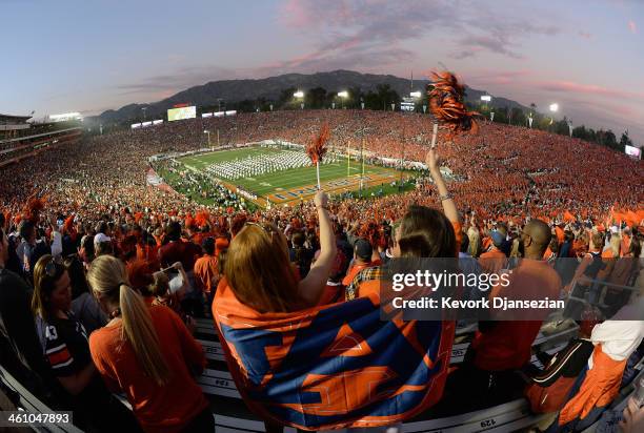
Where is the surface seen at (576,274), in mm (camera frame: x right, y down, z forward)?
(3974, 913, 6105)

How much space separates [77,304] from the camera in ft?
11.2

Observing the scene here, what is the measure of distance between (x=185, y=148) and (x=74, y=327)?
247 ft

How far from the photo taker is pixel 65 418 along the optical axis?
2.35m

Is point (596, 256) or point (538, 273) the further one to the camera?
point (596, 256)

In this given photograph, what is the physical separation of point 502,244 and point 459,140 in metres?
49.3

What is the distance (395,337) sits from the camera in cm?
201

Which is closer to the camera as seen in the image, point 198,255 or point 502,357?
point 502,357

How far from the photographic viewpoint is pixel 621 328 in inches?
105

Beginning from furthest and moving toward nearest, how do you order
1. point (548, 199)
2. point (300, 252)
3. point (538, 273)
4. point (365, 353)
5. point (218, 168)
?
point (218, 168), point (548, 199), point (300, 252), point (538, 273), point (365, 353)

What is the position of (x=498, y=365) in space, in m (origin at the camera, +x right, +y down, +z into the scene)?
(1.26, 1.06, 2.78)

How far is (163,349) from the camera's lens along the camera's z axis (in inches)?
85.0

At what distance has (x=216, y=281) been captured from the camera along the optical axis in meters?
5.27

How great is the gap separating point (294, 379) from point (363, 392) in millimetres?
375

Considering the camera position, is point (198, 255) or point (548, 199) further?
point (548, 199)

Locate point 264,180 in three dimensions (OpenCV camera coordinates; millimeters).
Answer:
(-6123, -3876, 41688)

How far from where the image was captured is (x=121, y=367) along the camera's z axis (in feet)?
6.86

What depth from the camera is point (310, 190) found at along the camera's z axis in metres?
37.4

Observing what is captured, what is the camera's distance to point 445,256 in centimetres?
210

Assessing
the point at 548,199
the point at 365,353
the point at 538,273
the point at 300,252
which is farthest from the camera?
the point at 548,199

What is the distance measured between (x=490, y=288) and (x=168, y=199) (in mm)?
31211

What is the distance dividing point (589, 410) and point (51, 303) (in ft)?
12.2

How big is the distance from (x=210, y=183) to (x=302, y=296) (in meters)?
39.9
